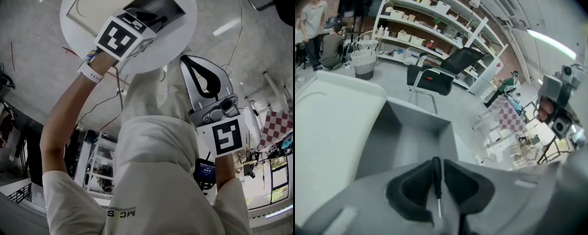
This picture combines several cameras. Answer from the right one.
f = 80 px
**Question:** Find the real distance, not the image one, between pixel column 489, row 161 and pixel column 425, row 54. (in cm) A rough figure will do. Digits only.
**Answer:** 196

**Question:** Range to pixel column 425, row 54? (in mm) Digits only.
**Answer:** 879

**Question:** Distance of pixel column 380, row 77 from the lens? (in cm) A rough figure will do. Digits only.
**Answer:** 108

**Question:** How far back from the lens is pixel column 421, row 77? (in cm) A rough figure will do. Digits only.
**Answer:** 81

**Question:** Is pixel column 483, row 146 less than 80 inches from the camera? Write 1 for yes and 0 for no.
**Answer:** 1

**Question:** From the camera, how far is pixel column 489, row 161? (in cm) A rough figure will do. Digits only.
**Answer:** 122

